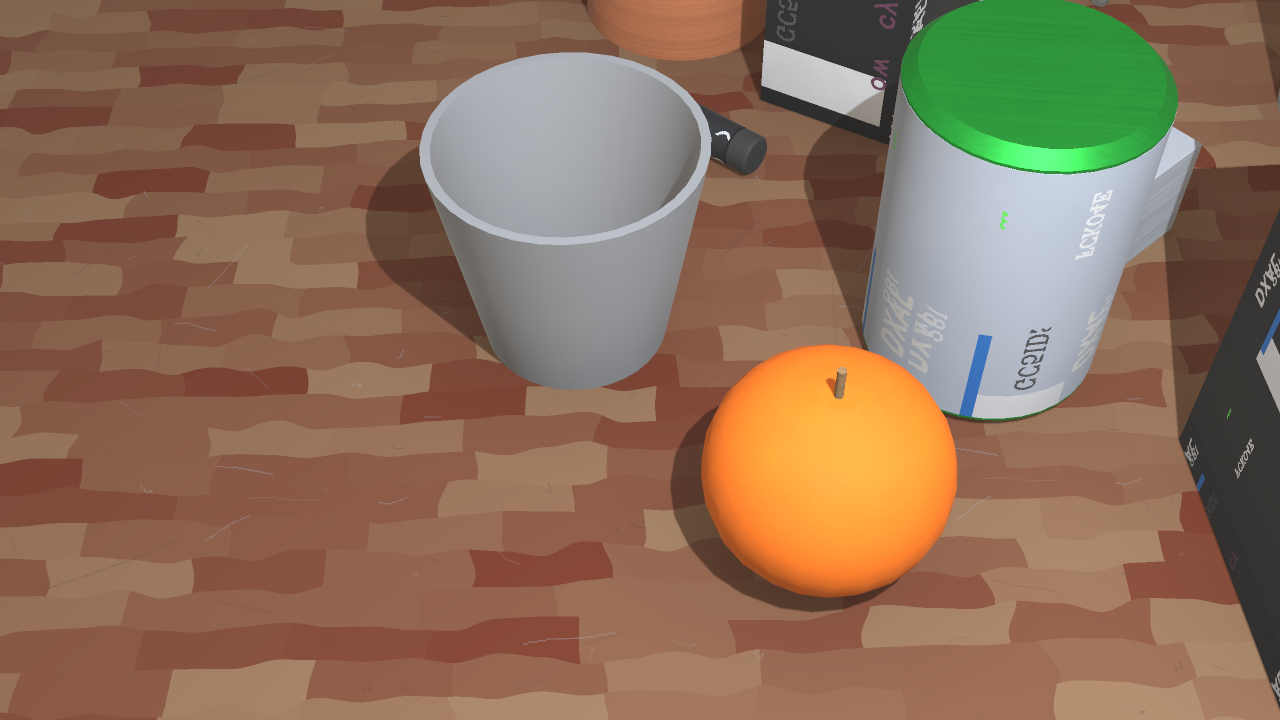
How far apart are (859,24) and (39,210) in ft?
0.978

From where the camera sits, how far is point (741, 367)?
47.2 cm

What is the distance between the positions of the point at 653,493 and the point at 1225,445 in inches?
6.49

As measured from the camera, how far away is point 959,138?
1.250ft

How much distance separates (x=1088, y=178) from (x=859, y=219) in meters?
0.144

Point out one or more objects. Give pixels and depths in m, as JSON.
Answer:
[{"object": "cup", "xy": [569, 180], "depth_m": 0.481}]

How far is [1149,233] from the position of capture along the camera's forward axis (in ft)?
1.634

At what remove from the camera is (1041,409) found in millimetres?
452

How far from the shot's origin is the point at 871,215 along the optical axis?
1.697 ft

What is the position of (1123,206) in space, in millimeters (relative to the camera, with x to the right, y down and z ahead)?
(129, -41, 392)

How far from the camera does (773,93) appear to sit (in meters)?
0.553

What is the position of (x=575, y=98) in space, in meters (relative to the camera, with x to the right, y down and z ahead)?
(-0.020, -0.082, 0.462)

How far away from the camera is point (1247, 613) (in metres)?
0.408

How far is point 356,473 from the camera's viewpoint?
0.446 meters

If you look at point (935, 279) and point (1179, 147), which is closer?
point (935, 279)

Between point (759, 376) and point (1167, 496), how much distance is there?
0.137m

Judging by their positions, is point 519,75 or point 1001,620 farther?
point 519,75

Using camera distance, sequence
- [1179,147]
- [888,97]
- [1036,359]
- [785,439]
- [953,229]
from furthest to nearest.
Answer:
[888,97], [1179,147], [1036,359], [953,229], [785,439]
